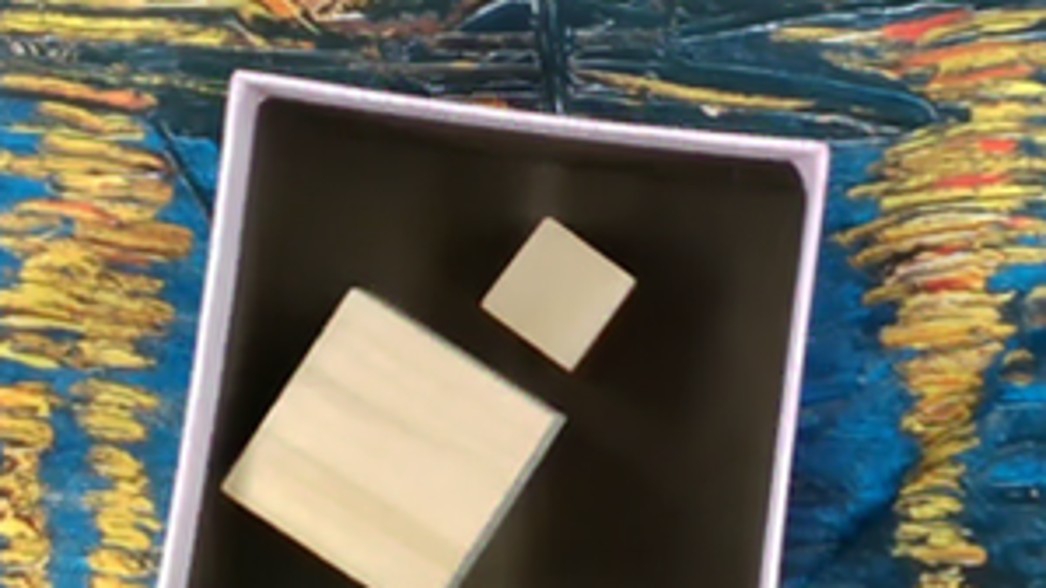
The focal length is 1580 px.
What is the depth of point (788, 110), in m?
0.455
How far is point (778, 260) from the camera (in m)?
0.443
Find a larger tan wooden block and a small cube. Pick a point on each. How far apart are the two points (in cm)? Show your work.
Larger tan wooden block: at (393, 453), depth ≈ 39.3 cm
Small cube: at (564, 288), depth ≈ 42.3 cm
Difference in the image plane ≈ 5.8 cm
Depth difference = 42.3 − 39.3 = 3.0 cm
Straight-line distance = √(difference in the image plane² + depth difference²) = √(5.8² + 3.0²) = 6.5 cm
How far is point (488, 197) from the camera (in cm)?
44.8
